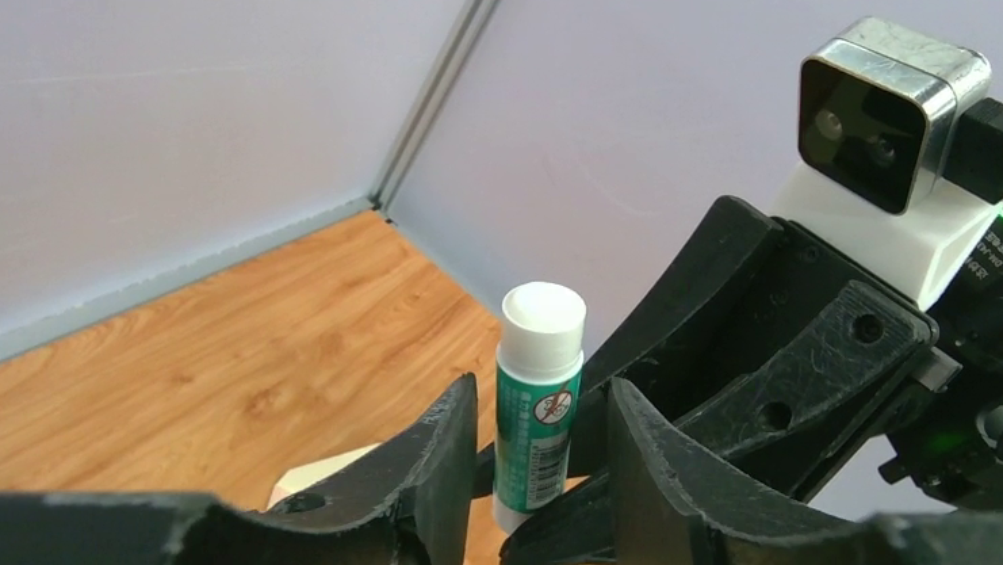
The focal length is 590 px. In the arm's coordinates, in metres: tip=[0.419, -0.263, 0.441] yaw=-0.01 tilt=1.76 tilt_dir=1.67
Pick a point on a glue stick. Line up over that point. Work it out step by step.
Glue stick: pixel (539, 411)
Spot straight below the gripper: below the image
Gap right in the image: about -0.004 m
Gap up in the image: about -0.013 m, ignoring height (the point only appears above the landing spot because of the viewpoint)
Image right, in the arm's axes = (cos(yaw), sin(yaw)) = (cos(-0.01), sin(-0.01)) = (1.000, -0.010)
Image up, in the arm's axes = (-sin(yaw), cos(yaw)) = (0.010, 1.000)
Move = gap right * image right + gap up * image up = -0.004 * (1.000, -0.010) + (-0.013) * (0.010, 1.000) = (-0.004, -0.013) m
Goal = tip + move = (0.419, -0.263) + (-0.004, -0.013) = (0.415, -0.276) m
Length of the move = sqrt((-0.004)^2 + (-0.013)^2) = 0.014 m
Lined up to begin with (within 0.02 m)? 0.014 < 0.02, so yes
